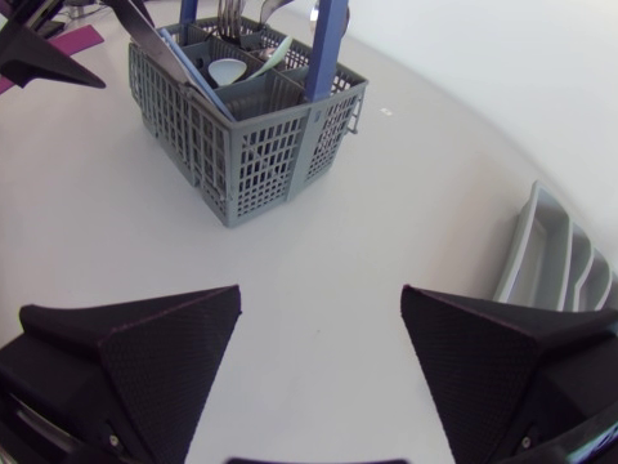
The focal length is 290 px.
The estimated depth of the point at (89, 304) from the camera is 189 millimetres.
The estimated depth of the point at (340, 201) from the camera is 308 millimetres.
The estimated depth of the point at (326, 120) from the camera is 227 millimetres.
